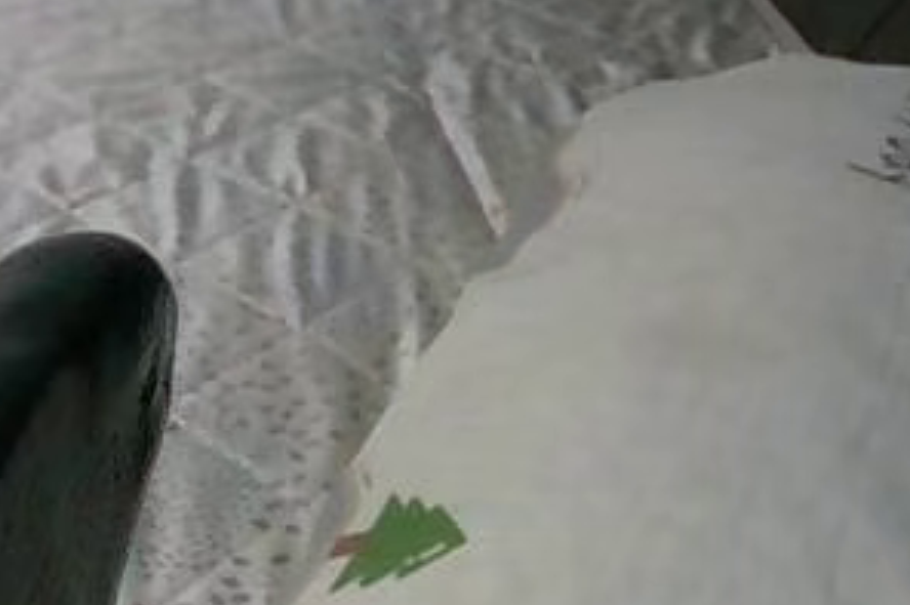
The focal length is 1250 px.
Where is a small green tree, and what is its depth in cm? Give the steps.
Pixel: (410, 532)
Opposite edges: (347, 561), (446, 512)
Size in pixels = sqrt((446 - 347)**2 + (561 - 512)**2) = 110 px
Actual size ~ 3.6 cm
Distance from the camera = focal length * actual size / size in pixels = 1250 * 3.6 / 110 = 40.9 cm
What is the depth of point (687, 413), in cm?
40.0
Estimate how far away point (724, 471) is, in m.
0.379
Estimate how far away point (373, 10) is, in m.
1.029
